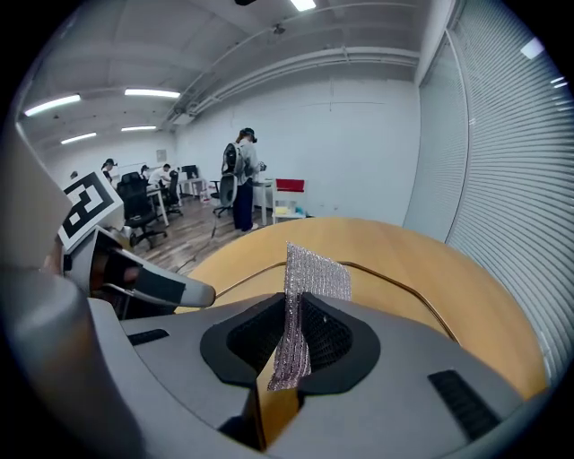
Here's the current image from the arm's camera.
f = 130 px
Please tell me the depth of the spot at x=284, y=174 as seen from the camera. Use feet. 8.2
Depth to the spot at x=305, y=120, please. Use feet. 6.6
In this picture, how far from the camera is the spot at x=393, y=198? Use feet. 5.7
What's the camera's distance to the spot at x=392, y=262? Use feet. 1.1
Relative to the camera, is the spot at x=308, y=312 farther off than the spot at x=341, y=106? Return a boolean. false
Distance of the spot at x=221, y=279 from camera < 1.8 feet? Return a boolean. true
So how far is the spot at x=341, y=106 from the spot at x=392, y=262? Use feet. 8.2
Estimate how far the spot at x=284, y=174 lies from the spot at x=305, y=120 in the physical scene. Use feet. 3.5
